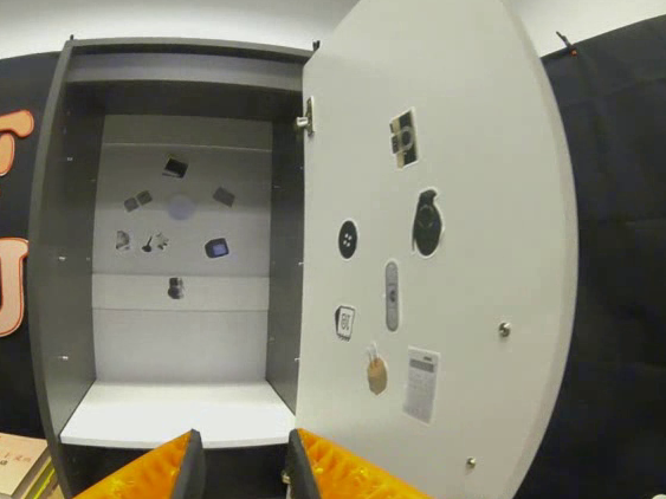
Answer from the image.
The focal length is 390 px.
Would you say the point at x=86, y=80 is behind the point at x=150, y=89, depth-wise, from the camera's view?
No.
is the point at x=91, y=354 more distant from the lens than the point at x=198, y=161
No.
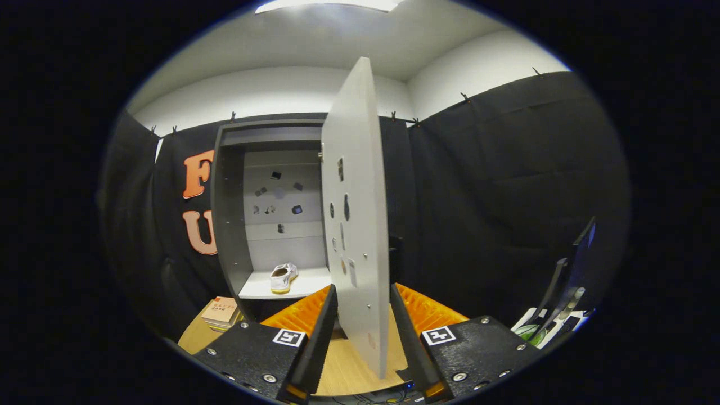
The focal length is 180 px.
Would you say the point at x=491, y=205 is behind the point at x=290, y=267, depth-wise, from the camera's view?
Yes.
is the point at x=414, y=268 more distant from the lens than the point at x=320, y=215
Yes.
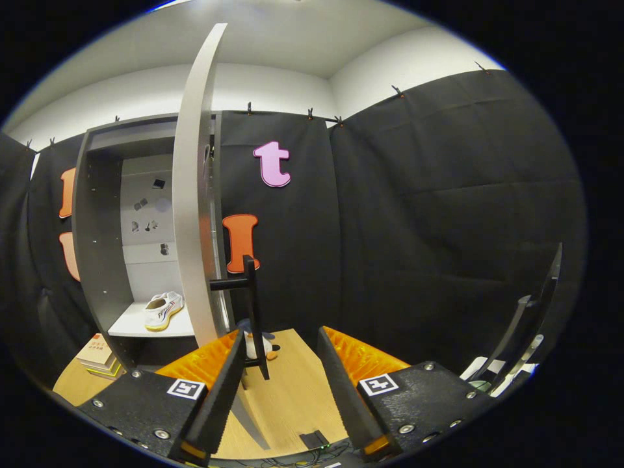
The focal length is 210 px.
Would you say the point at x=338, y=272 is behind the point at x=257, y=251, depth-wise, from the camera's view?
Yes.
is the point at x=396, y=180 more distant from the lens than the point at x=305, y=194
No.
